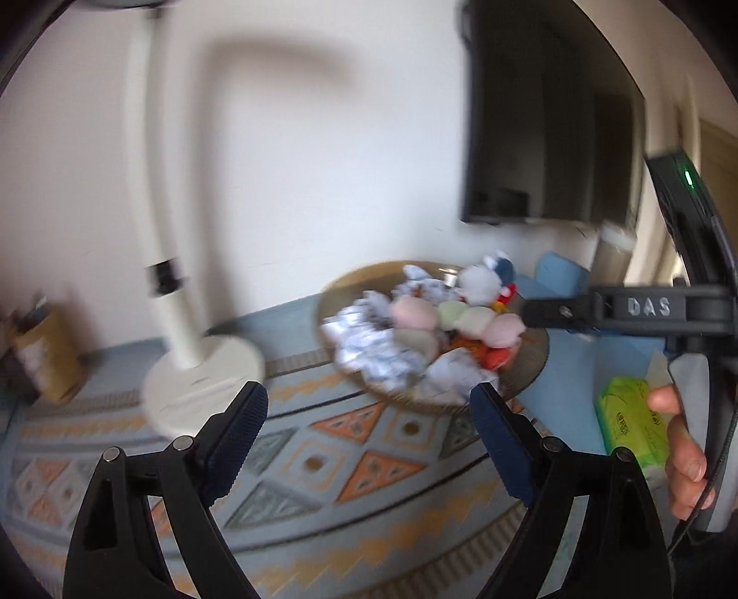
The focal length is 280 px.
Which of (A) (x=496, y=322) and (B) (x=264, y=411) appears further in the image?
(A) (x=496, y=322)

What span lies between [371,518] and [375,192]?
0.381 metres

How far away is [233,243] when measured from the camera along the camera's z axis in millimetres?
331

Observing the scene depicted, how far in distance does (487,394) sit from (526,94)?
0.406 m

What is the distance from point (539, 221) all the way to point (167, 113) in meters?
0.547

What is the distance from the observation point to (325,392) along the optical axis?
0.993ft

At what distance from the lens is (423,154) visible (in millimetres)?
366

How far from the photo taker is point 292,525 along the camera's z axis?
0.565ft

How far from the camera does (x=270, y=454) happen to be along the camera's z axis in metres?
0.231

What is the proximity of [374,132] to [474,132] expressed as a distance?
0.132m

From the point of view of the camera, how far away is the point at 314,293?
1.360ft

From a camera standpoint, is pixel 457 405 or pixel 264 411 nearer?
pixel 264 411

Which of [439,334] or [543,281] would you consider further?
[543,281]

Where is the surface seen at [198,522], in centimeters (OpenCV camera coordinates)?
(-3.6, 4.6, 3.9)

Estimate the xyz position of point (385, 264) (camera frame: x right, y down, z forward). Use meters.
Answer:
(0.030, -0.062, 0.411)

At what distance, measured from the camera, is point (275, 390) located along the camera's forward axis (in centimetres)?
30.1

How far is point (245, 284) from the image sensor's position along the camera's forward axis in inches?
14.35

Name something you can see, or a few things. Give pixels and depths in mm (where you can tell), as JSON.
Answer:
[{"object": "green tissue pack", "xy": [632, 419]}, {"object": "dark screen", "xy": [544, 115], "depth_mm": 283}]
